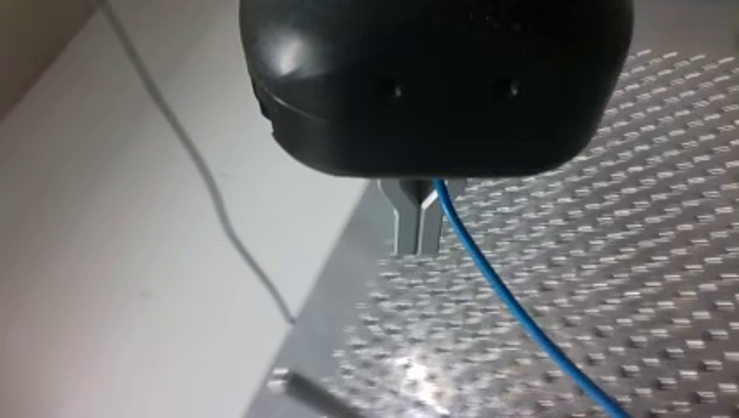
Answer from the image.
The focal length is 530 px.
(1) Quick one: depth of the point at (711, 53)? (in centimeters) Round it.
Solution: Approx. 43 centimeters.
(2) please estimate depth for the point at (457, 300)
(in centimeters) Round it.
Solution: Approx. 38 centimeters.
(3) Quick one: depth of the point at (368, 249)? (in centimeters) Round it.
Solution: Approx. 43 centimeters.
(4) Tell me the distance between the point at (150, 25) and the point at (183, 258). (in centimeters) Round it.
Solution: Approx. 41 centimeters.
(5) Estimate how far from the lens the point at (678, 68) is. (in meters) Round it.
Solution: Approx. 0.43 meters.
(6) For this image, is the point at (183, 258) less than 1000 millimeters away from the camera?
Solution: Yes.
